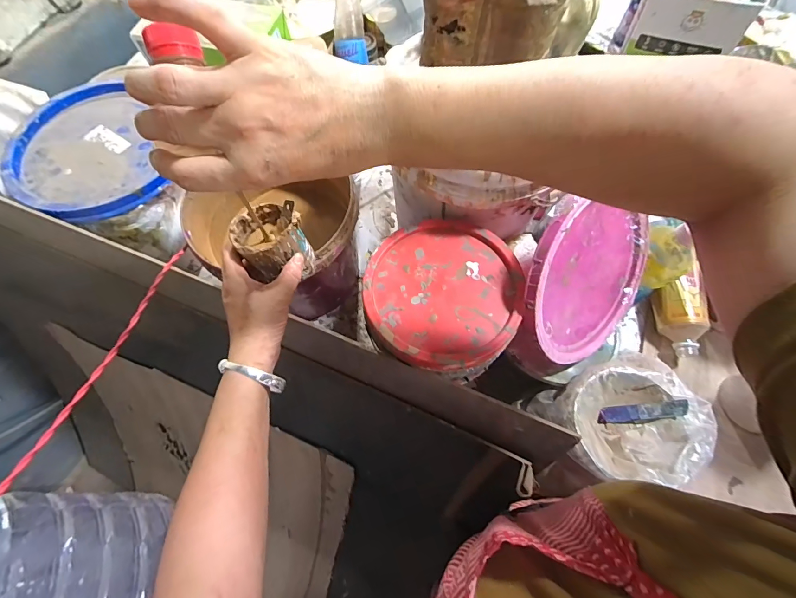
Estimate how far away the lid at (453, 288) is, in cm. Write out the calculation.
Opposite edges: (361, 296), (524, 296)
Real span across the line of sight ≈ 19.2 cm
Span in pixels = 524 - 361 = 163 px
Focal length ≈ 370 px
Distance = focal length · real span / span in pixels = 370 · 19.2 / 163 = 43.6 cm
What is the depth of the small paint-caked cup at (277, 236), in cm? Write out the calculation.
Opposite edges: (273, 203), (303, 279)
Real span across the line of sight ≈ 8.6 cm
Span in pixels = √((303 - 273)² + (279 - 203)²) = 82 px
Distance = focal length · real span / span in pixels = 370 · 8.6 / 82 = 38.8 cm
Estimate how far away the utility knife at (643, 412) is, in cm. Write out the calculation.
Opposite edges: (597, 418), (688, 408)
Real span across the line of sight ≈ 11.0 cm
Span in pixels = √((688 - 597)² + (418 - 408)²) = 92 px
Distance = focal length · real span / span in pixels = 370 · 11.0 / 92 = 44.2 cm
